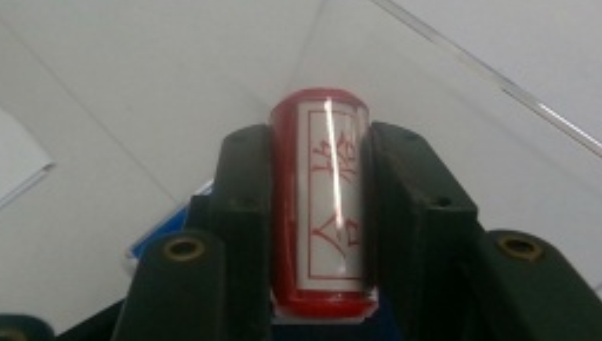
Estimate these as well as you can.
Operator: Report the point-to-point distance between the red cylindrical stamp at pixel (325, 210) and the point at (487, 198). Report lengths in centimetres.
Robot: 18.5 centimeters
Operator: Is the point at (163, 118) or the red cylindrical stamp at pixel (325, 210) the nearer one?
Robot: the red cylindrical stamp at pixel (325, 210)
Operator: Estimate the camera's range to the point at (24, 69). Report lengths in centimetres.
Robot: 26.6 centimeters
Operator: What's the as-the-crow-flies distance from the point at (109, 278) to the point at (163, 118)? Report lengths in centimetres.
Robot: 8.3 centimeters
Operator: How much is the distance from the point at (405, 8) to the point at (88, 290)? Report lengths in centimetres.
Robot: 23.1 centimeters
